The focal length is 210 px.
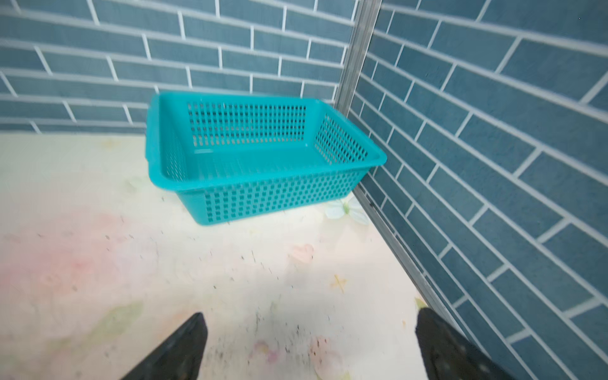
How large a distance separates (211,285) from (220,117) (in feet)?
1.026

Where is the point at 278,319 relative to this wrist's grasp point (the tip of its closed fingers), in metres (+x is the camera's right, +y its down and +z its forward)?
(-0.035, 0.086, 0.160)

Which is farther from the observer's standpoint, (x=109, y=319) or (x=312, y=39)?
(x=312, y=39)

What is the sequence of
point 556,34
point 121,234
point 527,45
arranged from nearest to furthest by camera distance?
point 556,34, point 527,45, point 121,234

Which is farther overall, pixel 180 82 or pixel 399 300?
pixel 180 82

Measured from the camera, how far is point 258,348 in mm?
230

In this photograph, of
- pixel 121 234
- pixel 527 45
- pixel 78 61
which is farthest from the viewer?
pixel 78 61

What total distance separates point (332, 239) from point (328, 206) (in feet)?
0.235

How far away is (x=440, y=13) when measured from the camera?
0.326 metres

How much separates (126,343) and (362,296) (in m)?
0.272

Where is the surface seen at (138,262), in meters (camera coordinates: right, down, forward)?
(-0.214, 0.076, 0.267)

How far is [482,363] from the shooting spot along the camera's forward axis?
0.063 m

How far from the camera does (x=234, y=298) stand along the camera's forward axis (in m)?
0.261

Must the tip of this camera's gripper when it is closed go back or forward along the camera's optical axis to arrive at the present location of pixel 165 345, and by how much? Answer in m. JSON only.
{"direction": "back", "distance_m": 0.022}

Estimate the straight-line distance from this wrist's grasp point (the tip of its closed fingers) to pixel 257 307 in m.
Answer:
0.191

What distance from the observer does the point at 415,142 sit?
1.262 ft

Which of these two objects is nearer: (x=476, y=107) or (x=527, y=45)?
(x=527, y=45)

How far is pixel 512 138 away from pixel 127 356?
475 millimetres

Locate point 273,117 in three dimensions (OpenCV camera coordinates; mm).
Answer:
(-81, -172, 488)

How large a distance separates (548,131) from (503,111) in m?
0.051

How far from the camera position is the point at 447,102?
327 millimetres

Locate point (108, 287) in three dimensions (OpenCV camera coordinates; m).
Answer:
(-0.227, 0.094, 0.242)

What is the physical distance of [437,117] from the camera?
344 mm

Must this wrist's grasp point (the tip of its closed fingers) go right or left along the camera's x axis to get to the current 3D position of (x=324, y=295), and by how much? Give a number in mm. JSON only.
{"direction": "right", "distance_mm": 22}

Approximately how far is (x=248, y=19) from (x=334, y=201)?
377mm

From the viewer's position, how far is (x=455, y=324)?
350 mm

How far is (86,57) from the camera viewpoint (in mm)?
373
